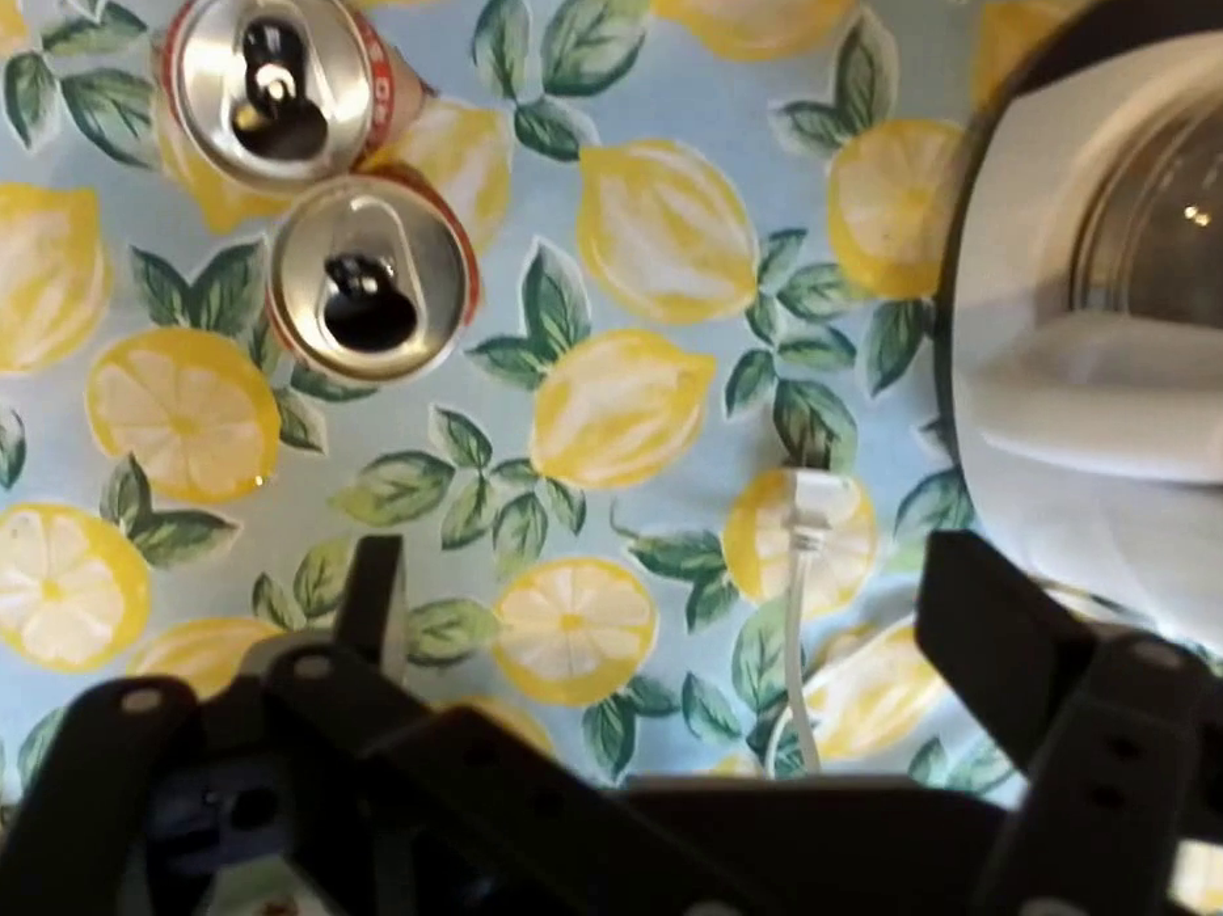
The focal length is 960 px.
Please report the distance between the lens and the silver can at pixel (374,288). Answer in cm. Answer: 25.2 centimeters
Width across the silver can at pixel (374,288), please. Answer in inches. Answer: 2.2 inches
